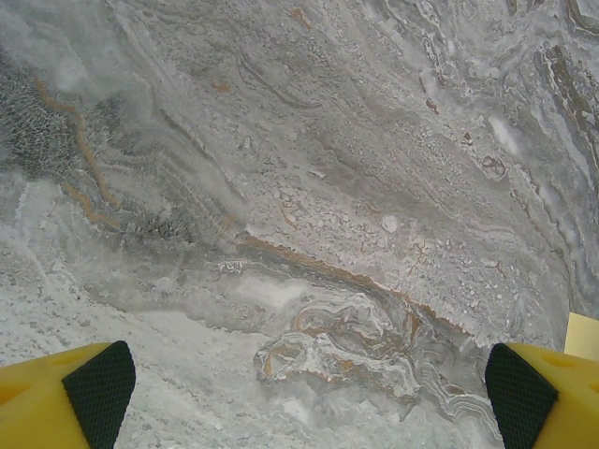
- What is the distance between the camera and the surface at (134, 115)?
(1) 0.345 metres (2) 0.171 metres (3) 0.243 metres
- 2
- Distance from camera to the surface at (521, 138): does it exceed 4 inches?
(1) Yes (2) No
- 1
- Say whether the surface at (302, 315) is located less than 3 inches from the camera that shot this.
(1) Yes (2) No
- 2
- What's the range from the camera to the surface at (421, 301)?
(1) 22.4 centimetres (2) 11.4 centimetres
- 1
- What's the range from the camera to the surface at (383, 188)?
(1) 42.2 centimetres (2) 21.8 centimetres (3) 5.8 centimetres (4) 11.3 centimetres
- 2
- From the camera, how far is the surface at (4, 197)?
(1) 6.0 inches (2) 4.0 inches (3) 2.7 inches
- 1
